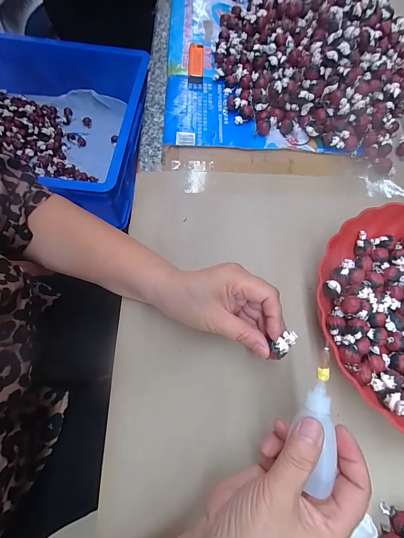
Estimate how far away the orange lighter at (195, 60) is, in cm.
45.5
